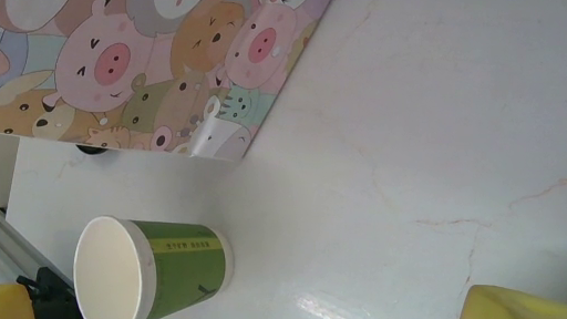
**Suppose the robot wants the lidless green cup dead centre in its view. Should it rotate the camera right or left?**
left

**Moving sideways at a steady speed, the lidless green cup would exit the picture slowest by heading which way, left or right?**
right

